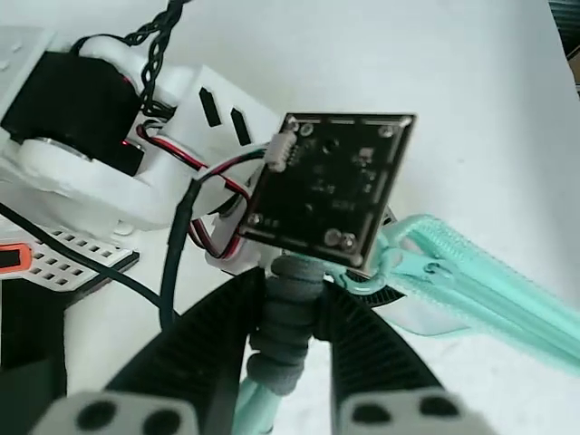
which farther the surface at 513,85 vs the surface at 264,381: The surface at 513,85
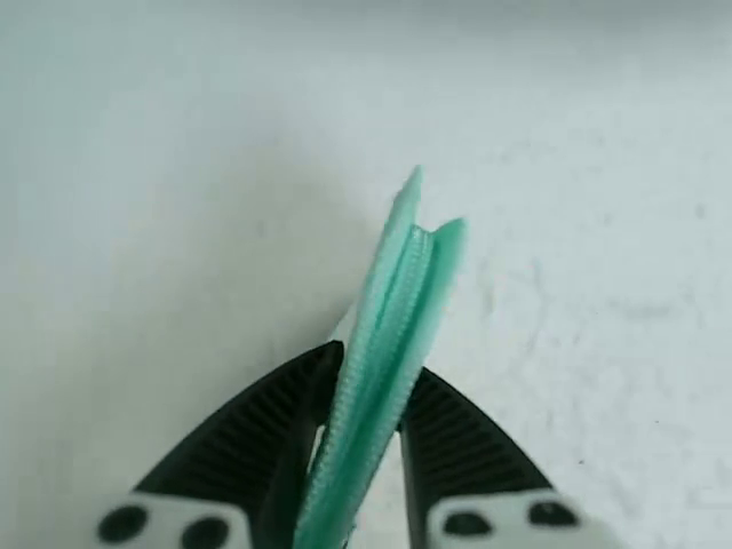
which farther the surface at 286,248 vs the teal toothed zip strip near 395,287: The surface at 286,248
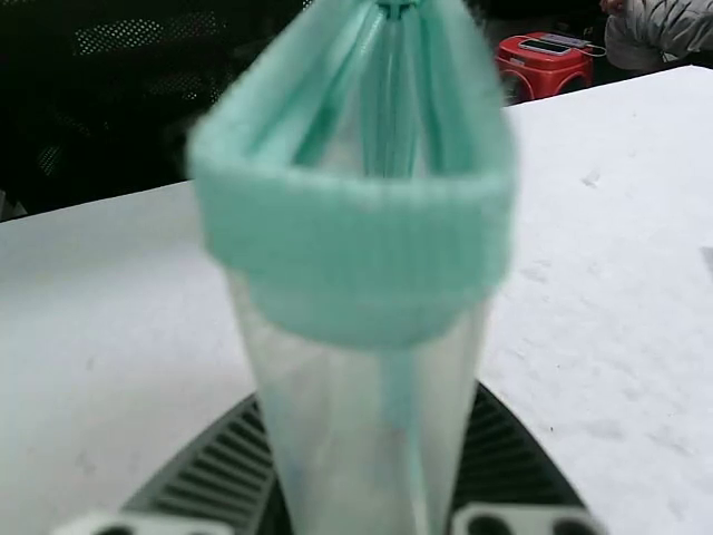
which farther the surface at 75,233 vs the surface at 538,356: The surface at 75,233
